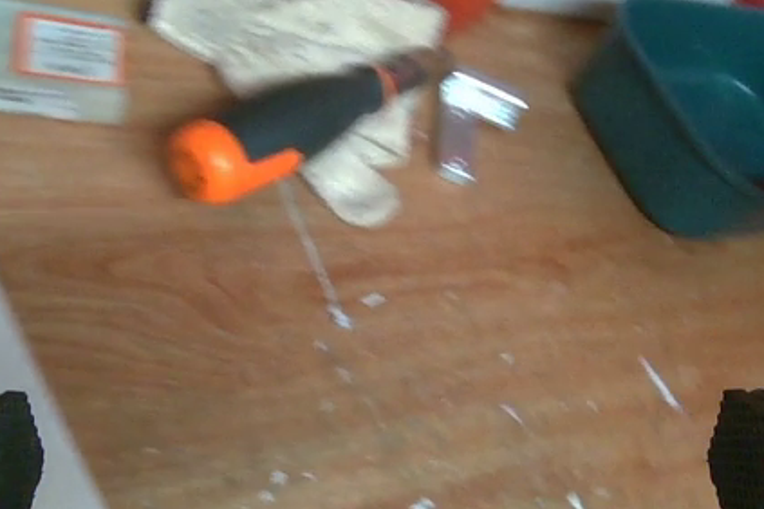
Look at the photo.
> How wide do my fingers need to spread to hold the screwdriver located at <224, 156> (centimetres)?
Around 3.2 centimetres, I'd say.
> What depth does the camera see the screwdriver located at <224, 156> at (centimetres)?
Maybe 26.5 centimetres.
